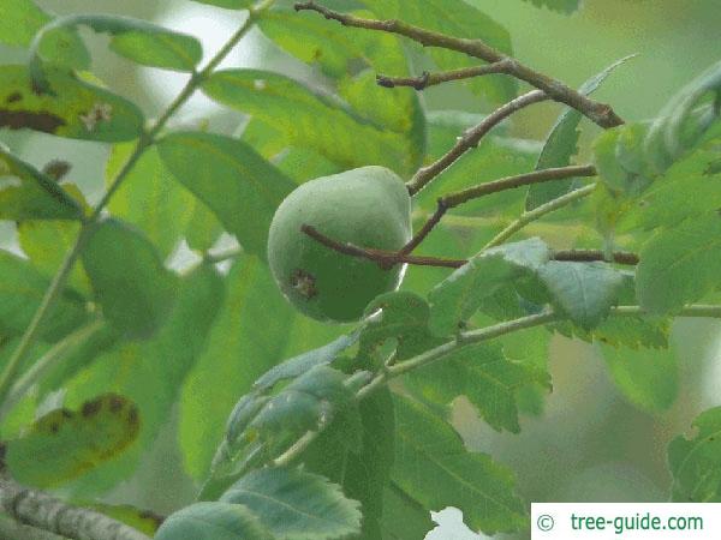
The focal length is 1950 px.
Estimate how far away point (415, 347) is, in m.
0.300
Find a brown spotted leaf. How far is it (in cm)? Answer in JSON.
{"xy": [72, 441], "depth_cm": 35.5}
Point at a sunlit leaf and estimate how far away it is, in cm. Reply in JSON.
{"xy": [452, 473], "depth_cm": 31.8}
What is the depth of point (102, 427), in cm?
35.8
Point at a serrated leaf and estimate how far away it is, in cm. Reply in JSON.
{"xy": [309, 118], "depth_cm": 35.5}
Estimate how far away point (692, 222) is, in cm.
28.4
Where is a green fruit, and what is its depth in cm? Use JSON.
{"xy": [343, 222], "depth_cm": 30.7}
